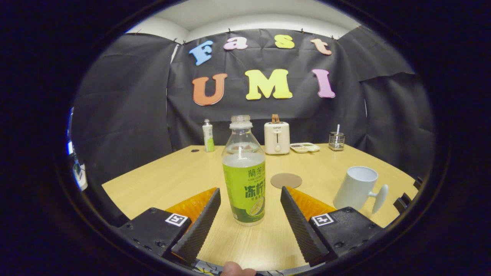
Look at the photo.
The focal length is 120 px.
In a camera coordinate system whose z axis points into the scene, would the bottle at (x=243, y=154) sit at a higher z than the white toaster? no
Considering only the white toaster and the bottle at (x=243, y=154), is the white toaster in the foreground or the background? the background
